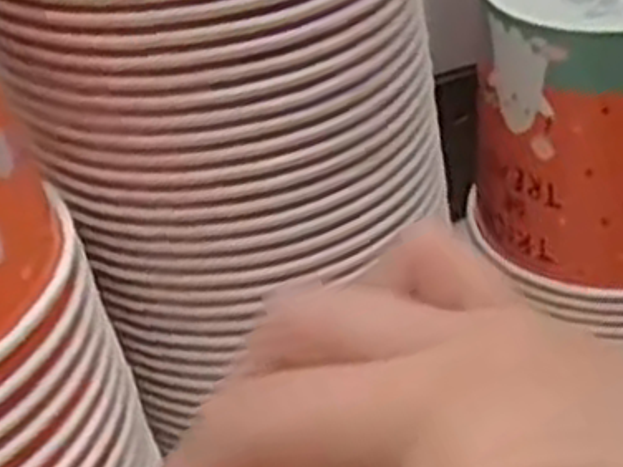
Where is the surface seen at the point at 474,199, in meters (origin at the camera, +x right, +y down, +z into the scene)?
(0.087, -0.018, 0.610)

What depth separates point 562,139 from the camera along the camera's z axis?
1.694 ft

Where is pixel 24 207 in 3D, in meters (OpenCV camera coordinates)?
(-0.086, -0.008, 0.388)

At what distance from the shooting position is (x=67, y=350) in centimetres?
40.5

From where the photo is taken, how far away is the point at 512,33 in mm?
511

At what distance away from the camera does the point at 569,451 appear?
19.8 cm

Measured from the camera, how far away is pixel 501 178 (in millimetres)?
556

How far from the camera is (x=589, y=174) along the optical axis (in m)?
0.52

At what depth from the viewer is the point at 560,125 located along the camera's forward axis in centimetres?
51.3

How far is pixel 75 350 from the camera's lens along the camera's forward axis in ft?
1.34

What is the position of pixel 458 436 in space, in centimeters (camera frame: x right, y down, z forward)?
(2.5, 3.5, 19.7)

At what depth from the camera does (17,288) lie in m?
0.38
